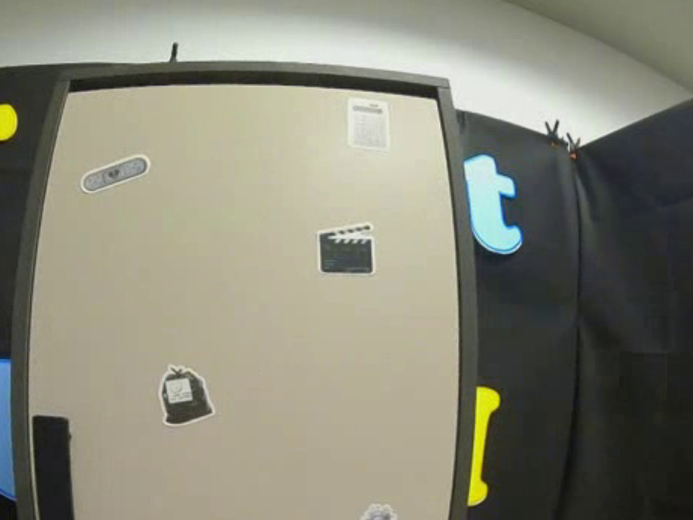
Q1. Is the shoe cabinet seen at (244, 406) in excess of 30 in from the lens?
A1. No

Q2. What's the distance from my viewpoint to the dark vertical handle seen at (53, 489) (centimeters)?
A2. Around 30.4 cm

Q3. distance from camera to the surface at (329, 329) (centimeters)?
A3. Around 38.5 cm

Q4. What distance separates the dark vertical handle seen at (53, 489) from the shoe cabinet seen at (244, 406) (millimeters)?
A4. Around 183 mm

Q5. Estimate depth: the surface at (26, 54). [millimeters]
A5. Around 902 mm

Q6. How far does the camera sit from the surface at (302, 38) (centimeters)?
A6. Around 112.7 cm

